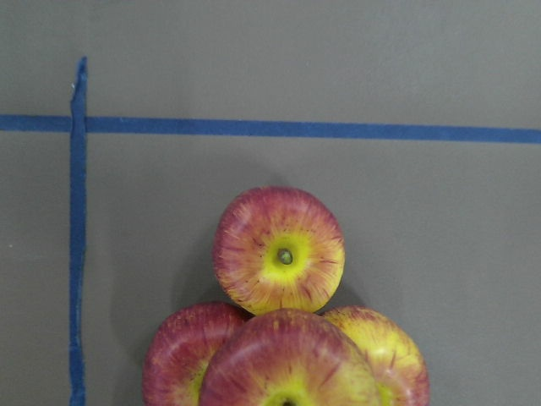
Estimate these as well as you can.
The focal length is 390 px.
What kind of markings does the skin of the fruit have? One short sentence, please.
The skin has reddish streaks over a yellow base.
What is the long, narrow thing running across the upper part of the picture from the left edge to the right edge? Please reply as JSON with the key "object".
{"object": "strip of blue tape"}
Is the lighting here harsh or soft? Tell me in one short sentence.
The lighting is soft, with only faint shadows on the grey surface.
Quick one: depth of the spot at pixel (391, 301) in m? Digits only.
0.244
